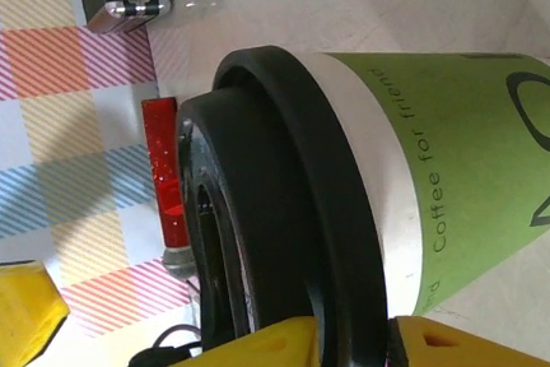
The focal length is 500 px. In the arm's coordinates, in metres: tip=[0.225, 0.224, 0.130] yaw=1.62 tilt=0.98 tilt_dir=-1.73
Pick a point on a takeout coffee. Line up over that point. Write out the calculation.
Takeout coffee: pixel (480, 179)
Where the gripper would land: (354, 343)
Gap right in the picture ~ -0.010 m (measured parallel to the ground, though from here the point appears right of the landing spot)
Gap up in the picture ~ 0.021 m
Picture right, in the arm's axes = (cos(yaw), sin(yaw)) = (cos(1.62), sin(1.62)) = (-0.049, 0.999)
Picture up, in the arm's axes = (-sin(yaw), cos(yaw)) = (-0.999, -0.049)
Move = gap right * picture right + gap up * picture up = -0.010 * (-0.049, 0.999) + 0.021 * (-0.999, -0.049) = (-0.020, -0.011) m
New position = tip + move = (0.225, 0.224) + (-0.020, -0.011) = (0.205, 0.213) m
Distance to move = sqrt((-0.020)**2 + (-0.011)**2) = 0.023 m
Lined up before moving (within 0.02 m)? 0.023 >= 0.02, so no
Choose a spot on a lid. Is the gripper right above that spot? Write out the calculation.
Lid: pixel (264, 255)
Where the gripper would land: (354, 343)
Gap right in the picture ~ -0.012 m
Gap up in the picture ~ 0.017 m
Picture right, in the arm's axes = (cos(yaw), sin(yaw)) = (cos(1.62), sin(1.62)) = (-0.049, 0.999)
Picture up, in the arm's axes = (-sin(yaw), cos(yaw)) = (-0.999, -0.049)
Move = gap right * picture right + gap up * picture up = -0.012 * (-0.049, 0.999) + 0.017 * (-0.999, -0.049) = (-0.016, -0.013) m
New position = tip + move = (0.225, 0.224) + (-0.016, -0.013) = (0.209, 0.211) m
Distance to move = sqrt((-0.016)**2 + (-0.013)**2) = 0.021 m
Lined up (within 0.02 m)? 0.021 >= 0.02, so no
